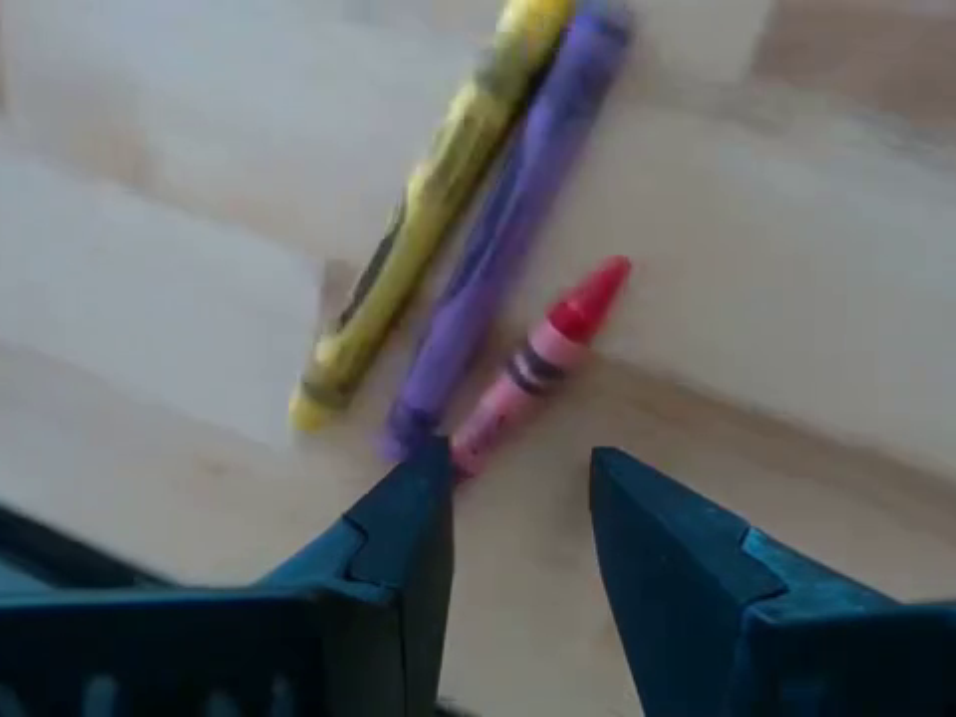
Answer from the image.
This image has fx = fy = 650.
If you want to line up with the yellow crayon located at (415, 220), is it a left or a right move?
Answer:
For the yellow crayon located at (415, 220), it's left.
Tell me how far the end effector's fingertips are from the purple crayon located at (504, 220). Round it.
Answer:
It's 4 cm.
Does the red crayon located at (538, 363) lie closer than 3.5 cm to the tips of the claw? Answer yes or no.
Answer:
Yes.
